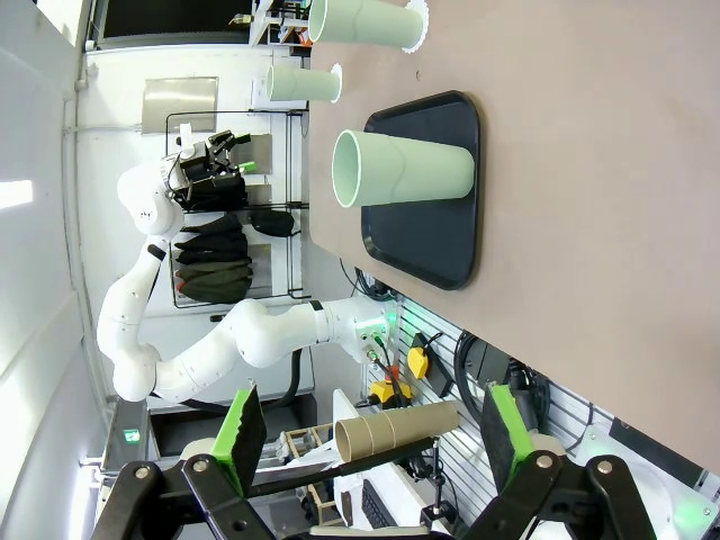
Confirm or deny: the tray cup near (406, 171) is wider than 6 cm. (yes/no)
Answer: yes
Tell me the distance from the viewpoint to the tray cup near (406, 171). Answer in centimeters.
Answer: 42.7 cm
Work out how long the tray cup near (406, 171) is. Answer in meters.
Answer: 0.172 m
